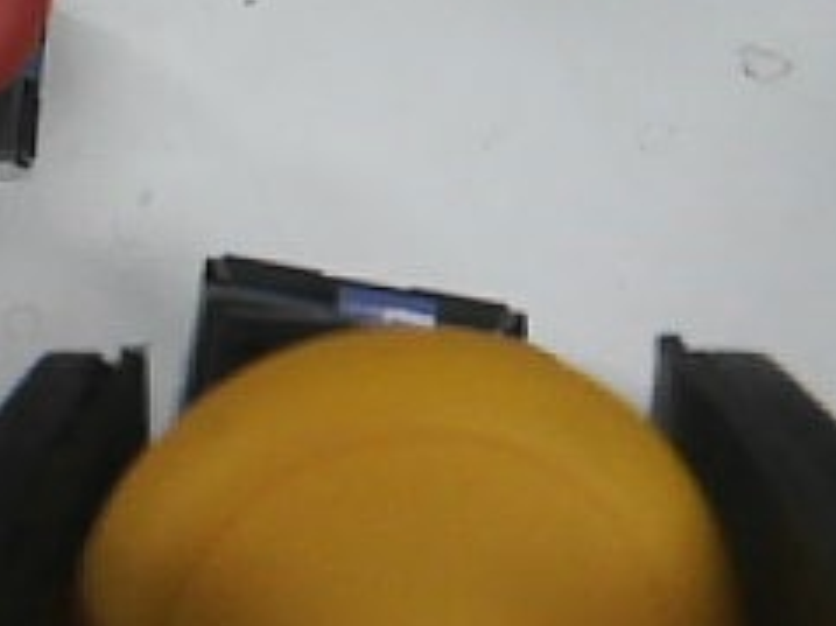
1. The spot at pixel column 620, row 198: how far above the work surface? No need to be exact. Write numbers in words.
zero inches
